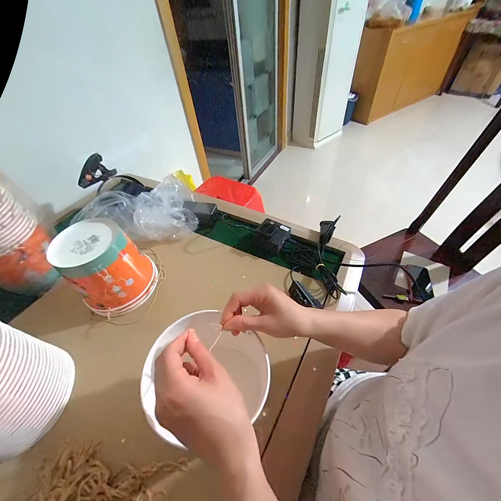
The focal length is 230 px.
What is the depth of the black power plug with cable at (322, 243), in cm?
53.7
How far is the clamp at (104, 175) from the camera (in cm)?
68.3
